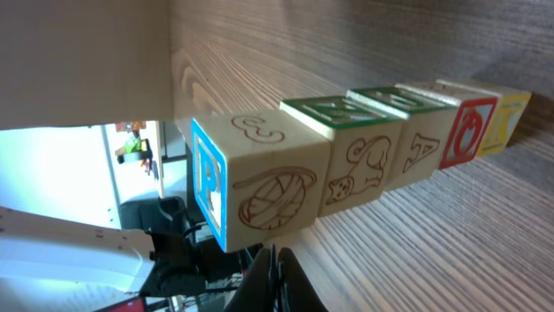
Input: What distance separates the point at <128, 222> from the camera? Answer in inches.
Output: Roughly 103.8 in
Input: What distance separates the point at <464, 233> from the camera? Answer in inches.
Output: Roughly 6.6 in
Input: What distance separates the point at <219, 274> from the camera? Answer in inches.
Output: Roughly 15.1 in
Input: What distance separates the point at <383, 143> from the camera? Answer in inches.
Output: Roughly 3.5 in
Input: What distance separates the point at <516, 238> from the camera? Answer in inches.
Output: Roughly 5.8 in
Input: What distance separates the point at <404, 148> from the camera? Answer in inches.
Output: Roughly 3.8 in
